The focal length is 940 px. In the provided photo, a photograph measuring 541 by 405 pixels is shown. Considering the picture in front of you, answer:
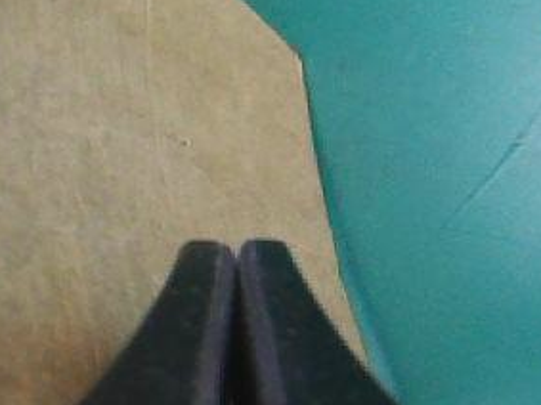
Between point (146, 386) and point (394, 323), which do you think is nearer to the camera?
point (146, 386)

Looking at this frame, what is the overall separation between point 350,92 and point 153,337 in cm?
15.8

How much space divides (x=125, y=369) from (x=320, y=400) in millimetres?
18

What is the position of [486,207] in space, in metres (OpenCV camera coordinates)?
(0.051, 0.001, 0.228)

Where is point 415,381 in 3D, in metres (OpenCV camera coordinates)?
(0.034, 0.041, 0.232)

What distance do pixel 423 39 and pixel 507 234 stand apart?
52 mm

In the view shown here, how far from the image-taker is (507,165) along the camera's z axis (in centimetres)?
22.7

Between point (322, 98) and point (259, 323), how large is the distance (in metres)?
0.15

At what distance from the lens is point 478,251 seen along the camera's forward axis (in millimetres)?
228

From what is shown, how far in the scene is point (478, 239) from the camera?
228mm

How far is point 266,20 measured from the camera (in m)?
0.26

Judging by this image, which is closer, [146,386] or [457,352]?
[146,386]

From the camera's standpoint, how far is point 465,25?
0.23 m

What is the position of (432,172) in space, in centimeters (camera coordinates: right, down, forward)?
(4.0, -0.7, 23.4)

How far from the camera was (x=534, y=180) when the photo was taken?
0.735ft

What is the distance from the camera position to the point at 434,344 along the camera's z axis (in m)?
0.23

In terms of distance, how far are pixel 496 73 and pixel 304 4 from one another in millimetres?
55

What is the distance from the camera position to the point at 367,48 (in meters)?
0.24

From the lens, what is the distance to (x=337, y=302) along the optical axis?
0.23 metres
